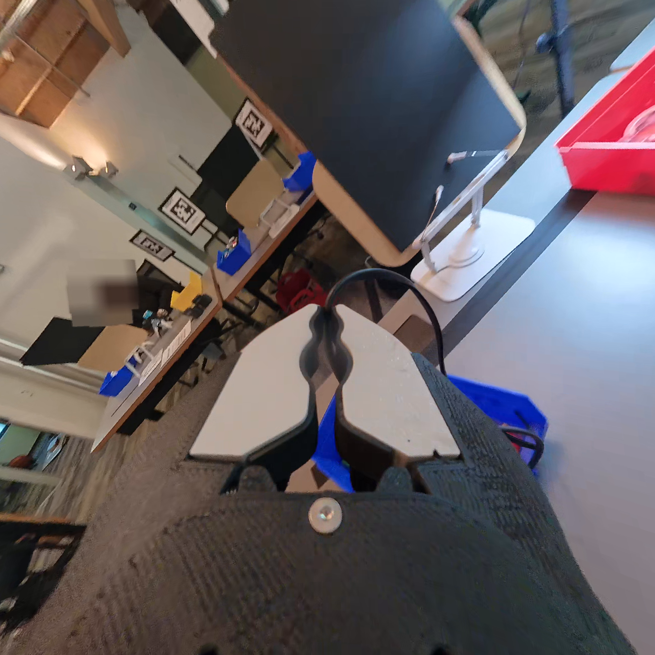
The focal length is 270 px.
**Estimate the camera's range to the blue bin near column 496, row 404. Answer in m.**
0.378 m

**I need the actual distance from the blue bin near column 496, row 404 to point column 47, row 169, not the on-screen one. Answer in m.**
4.794 m

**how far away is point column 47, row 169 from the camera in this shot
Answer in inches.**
123.5 in

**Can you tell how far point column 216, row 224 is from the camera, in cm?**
253.9 cm

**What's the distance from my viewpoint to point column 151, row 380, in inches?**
63.6 in

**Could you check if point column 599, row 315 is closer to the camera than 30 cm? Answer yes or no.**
no

